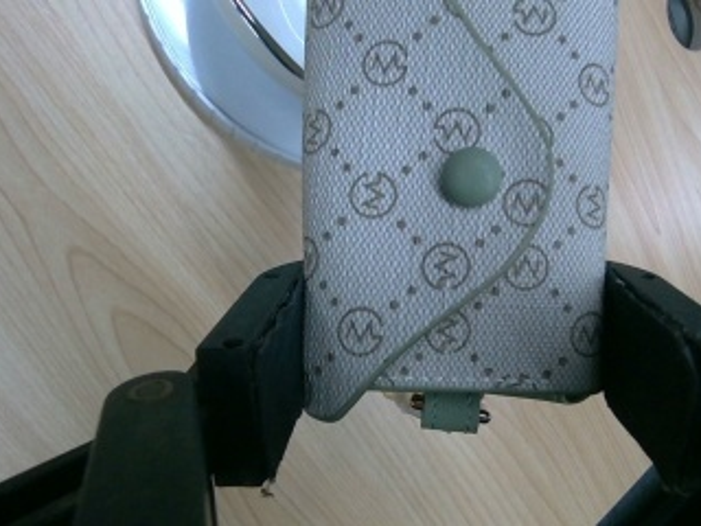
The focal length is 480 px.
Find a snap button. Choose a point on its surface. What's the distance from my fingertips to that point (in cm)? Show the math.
Where the fingertips would meet: pixel (450, 290), depth ≈ 11.2 cm
Snap button: pixel (472, 178), depth ≈ 8.1 cm
Forward = object depth - fingertip depth = 8.1 - 11.2 = -3.1 cm
Right of the fingertips ≈ 0.1 cm
Down from the fingertips ≈ -2.1 cm
Distance = sqrt(forward^2 + right^2 + down^2) = sqrt((-3.1)^2 + 0.1^2 + (-2.1)^2) = 3.7 cm
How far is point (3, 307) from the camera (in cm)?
17.5
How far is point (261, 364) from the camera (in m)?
0.068
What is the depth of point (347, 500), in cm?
23.3
